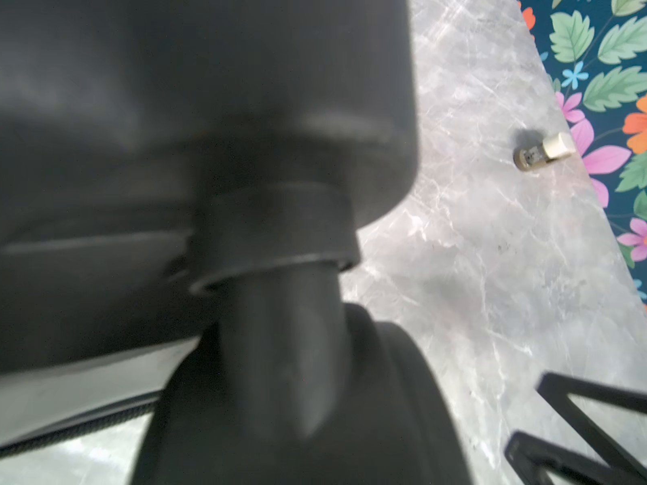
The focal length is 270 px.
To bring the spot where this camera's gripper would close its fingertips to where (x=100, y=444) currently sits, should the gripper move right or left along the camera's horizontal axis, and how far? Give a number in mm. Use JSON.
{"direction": "left", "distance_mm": 148}

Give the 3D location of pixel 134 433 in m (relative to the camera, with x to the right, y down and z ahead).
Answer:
(-0.134, 0.126, 0.185)

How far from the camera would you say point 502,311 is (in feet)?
0.98

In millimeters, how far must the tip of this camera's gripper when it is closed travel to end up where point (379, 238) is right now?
198

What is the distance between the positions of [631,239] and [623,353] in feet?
0.57

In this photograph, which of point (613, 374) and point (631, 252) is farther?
point (631, 252)

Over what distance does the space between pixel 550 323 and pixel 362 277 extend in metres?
0.23

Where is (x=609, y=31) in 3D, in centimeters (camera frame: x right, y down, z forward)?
(38.5, -26.6, 38.5)

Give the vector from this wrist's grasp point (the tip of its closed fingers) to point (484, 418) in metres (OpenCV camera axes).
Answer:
(0.159, 0.106, 0.171)

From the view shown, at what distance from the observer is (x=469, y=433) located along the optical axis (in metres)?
0.26

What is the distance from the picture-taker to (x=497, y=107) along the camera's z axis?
1.197 feet

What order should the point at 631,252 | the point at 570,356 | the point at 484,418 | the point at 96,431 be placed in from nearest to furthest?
1. the point at 96,431
2. the point at 484,418
3. the point at 570,356
4. the point at 631,252

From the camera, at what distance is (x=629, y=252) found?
1.351 ft

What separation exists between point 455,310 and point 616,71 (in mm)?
400

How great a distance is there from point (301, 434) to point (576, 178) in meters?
0.49

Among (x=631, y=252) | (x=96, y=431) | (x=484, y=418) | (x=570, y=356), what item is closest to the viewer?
(x=96, y=431)

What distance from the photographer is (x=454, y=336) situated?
0.901 feet

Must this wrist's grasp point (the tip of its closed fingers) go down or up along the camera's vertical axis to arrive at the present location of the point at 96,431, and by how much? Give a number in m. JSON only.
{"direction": "down", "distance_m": 0.068}

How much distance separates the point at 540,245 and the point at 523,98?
0.633 feet

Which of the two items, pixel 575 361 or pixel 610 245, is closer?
pixel 575 361

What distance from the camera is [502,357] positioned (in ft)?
0.94

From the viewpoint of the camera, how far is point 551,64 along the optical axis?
445 millimetres

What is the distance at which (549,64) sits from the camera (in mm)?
447

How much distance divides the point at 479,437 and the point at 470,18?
1.587ft

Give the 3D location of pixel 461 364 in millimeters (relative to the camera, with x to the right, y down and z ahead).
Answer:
(134, 112, 270)

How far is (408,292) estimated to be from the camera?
0.888ft
